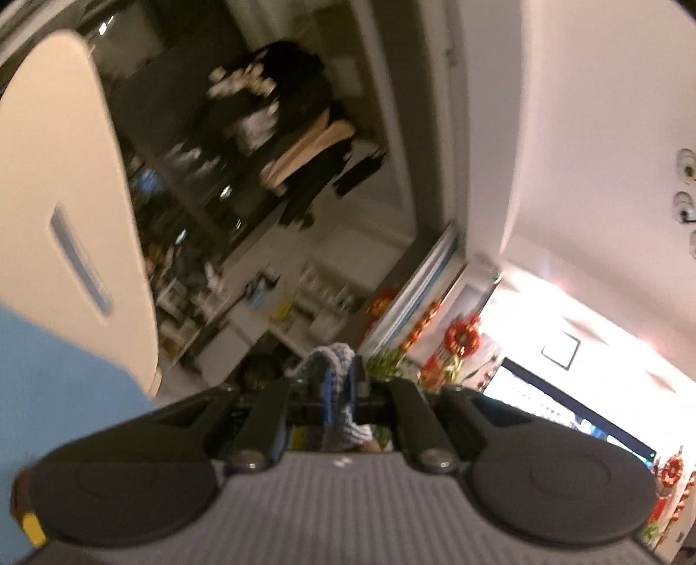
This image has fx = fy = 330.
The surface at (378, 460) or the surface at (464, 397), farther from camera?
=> That would be the surface at (464, 397).
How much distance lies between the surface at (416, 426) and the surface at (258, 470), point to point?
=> Close to 3.9 centimetres.
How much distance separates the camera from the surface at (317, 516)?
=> Estimated at 4.7 centimetres.
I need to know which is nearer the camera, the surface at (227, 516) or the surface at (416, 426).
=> The surface at (227, 516) is closer to the camera.
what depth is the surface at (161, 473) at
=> 5.1 centimetres, roughly.
